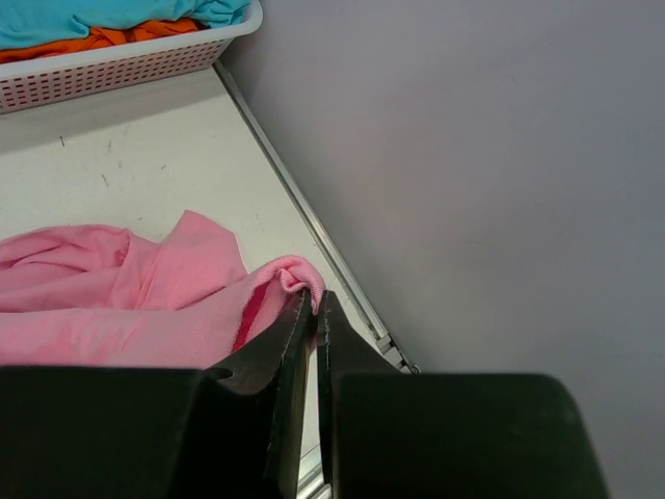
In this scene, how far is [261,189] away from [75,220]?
0.21 meters

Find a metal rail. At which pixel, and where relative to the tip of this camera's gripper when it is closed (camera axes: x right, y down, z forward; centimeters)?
[312,228], offset (-2.1, -5.3, 39.4)

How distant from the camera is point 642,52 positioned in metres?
0.25

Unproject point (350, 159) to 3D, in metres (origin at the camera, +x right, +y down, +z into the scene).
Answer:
(0.021, -0.113, 0.481)

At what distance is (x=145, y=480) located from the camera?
28 mm

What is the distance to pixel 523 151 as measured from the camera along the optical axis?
32.7 centimetres

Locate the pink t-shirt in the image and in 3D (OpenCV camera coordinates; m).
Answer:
(125, 296), at (-0.198, 0.039, 0.385)

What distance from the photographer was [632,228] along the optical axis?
0.952ft

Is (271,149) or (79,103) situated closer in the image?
(79,103)

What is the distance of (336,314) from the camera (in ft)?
0.38

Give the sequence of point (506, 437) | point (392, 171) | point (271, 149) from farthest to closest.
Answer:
point (271, 149) → point (392, 171) → point (506, 437)

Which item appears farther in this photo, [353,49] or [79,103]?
[79,103]

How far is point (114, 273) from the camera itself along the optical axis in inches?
15.28

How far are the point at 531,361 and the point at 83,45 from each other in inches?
21.25

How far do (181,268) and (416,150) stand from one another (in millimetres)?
266

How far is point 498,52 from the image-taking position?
0.31m

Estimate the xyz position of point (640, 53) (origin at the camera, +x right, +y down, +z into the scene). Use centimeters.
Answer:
(18.9, -12.4, 24.8)

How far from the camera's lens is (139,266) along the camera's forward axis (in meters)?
0.40

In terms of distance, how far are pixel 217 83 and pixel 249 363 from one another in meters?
0.54
